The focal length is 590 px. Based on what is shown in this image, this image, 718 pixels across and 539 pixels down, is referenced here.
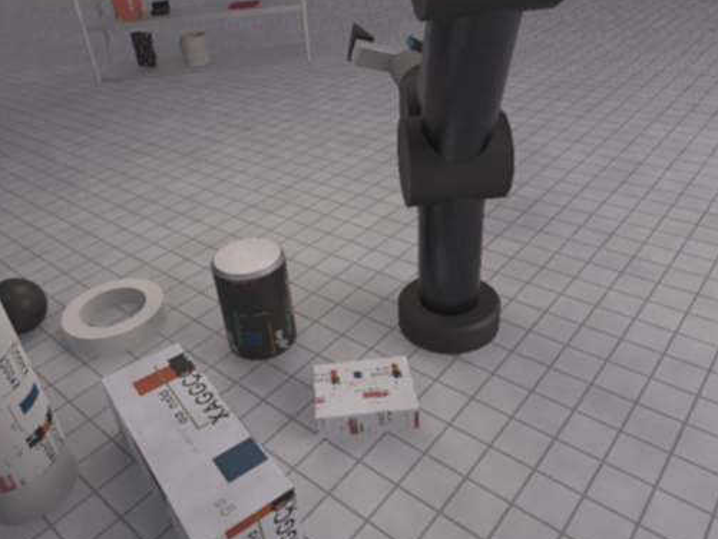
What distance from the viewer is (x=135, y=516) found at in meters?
0.466

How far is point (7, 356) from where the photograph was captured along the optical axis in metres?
0.411

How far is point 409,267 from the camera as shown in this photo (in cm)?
74.1

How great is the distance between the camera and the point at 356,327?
64.8 centimetres

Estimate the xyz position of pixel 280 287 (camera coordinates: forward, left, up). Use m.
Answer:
(0.576, 0.078, -0.018)

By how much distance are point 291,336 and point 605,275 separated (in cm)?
37.2

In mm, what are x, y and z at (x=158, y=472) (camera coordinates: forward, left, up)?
(420, 145, -146)

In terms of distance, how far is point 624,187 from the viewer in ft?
2.899

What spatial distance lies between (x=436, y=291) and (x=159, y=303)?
1.036 feet

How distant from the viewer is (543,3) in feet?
1.235

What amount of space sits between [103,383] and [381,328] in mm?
286

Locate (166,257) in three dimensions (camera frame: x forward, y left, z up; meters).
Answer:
(0.799, 0.265, 0.017)

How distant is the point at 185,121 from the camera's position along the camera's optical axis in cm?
128.3

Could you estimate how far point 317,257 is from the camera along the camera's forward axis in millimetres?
774

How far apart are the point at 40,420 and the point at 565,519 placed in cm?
40.5

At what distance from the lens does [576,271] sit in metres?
0.712

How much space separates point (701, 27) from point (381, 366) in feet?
5.192
